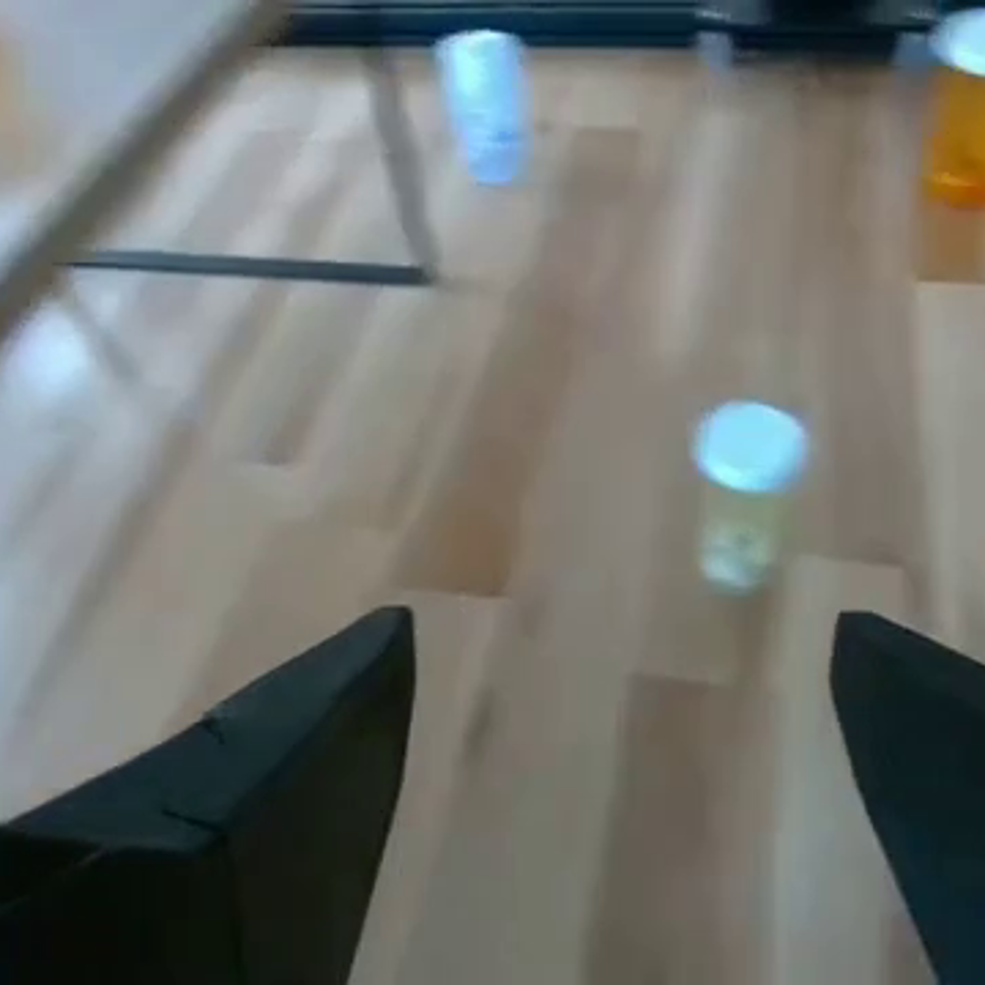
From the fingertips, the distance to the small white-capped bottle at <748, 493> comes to 136 millimetres.
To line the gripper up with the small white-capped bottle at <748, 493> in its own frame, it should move 39 millimetres to the right and 24 millimetres down.
